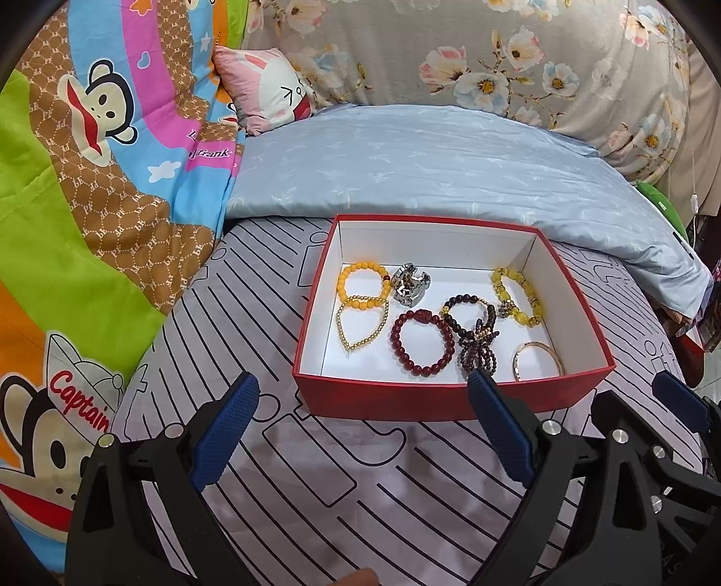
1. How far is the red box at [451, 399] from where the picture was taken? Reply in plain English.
The red box at [451, 399] lies at roughly 0.153 m from the camera.
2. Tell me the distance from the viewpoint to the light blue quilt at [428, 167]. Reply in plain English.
The camera depth at the light blue quilt at [428, 167] is 0.452 m.
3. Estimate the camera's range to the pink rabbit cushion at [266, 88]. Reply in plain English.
From the viewpoint of this photo, the pink rabbit cushion at [266, 88] is 0.645 m away.
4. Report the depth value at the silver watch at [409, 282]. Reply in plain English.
The distance from the camera to the silver watch at [409, 282] is 0.275 m.
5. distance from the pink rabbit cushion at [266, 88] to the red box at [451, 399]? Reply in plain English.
The vector from the pink rabbit cushion at [266, 88] to the red box at [451, 399] has a length of 0.915 m.
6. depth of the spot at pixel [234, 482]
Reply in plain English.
The depth of the spot at pixel [234, 482] is 0.152 m.
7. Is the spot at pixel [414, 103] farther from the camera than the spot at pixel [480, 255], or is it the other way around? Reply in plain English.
Between the spot at pixel [414, 103] and the spot at pixel [480, 255], the more distant from the lens is the spot at pixel [414, 103].
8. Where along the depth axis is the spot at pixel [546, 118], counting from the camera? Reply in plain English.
The camera's distance to the spot at pixel [546, 118] comes out to 0.771 m.
